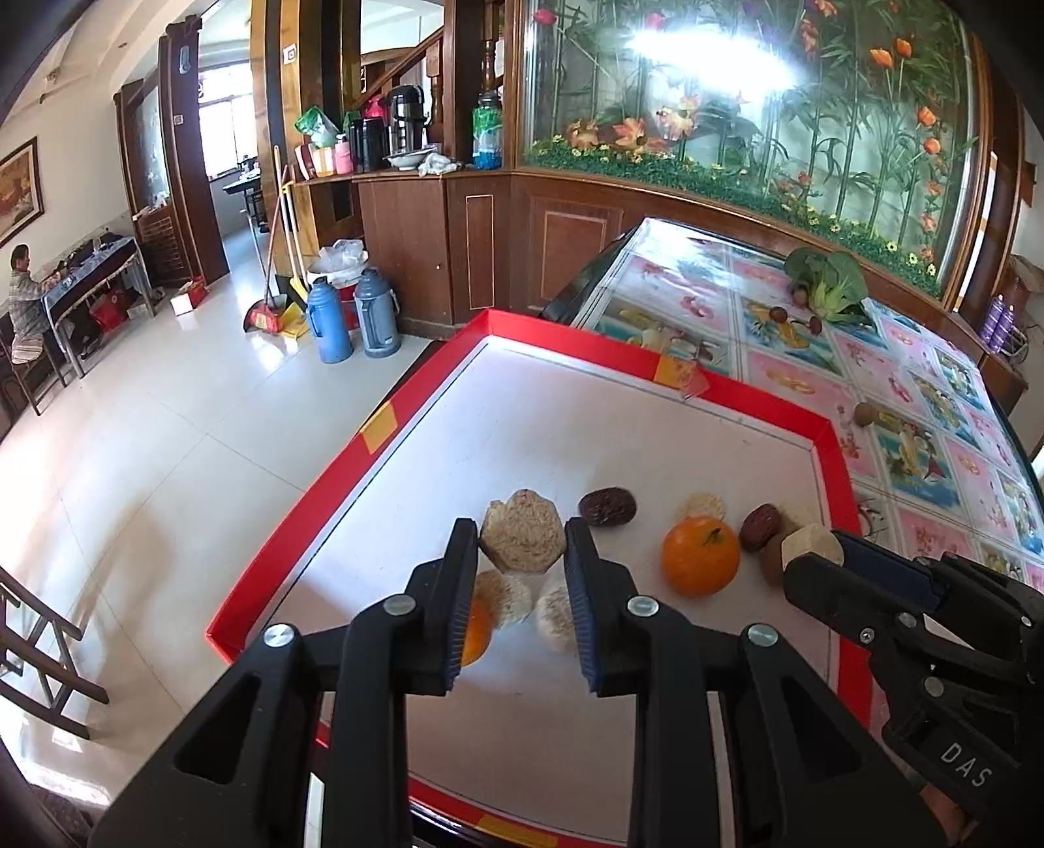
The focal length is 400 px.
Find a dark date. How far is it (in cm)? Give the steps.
Position in the image: (606, 507)
Edge pixels: (607, 487), (607, 527)
Size in pixels = 527 − 487 = 40 px
Actual size ≈ 1.8 cm
Depth = focal length × actual size / size in pixels = 400 × 1.8 / 40 = 18.0 cm
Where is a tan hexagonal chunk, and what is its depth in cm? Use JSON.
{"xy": [522, 541], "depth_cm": 11.0}
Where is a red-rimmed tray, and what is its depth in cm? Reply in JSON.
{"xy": [652, 372], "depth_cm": 25.3}
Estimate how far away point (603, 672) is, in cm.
6.6
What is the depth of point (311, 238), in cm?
160.1
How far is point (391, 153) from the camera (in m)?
1.27
